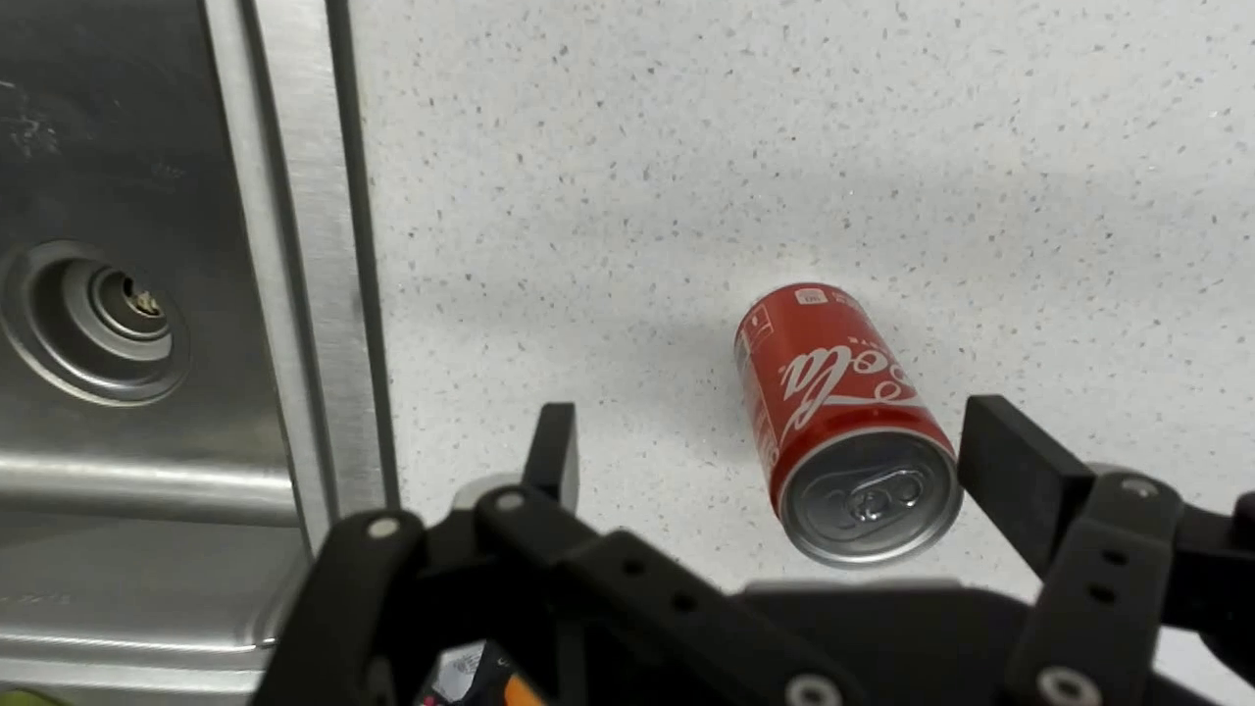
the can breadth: 5.2 centimetres
